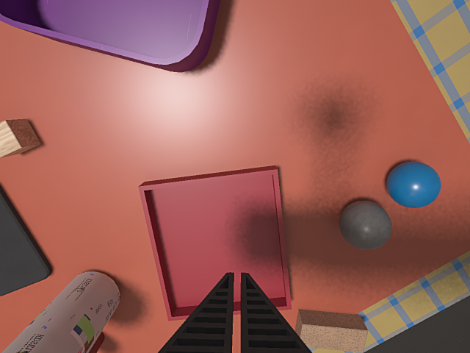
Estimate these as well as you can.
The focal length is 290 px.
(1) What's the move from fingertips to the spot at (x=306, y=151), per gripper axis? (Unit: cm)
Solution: right by 6.2 centimetres; up by 6.5 centimetres; forward by 10.5 centimetres
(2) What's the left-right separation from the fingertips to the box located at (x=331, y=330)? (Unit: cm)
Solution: right by 9.2 centimetres
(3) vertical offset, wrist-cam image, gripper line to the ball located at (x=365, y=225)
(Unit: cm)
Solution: up by 1.1 centimetres
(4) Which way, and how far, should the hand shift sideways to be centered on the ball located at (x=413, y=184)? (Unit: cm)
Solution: right by 14.0 centimetres
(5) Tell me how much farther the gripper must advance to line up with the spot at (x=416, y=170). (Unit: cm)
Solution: 7.2 centimetres
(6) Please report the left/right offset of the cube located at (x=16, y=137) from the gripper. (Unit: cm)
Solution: left by 18.8 centimetres
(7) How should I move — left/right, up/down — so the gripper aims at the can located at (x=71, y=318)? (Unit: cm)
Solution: left by 13.6 centimetres; down by 6.3 centimetres
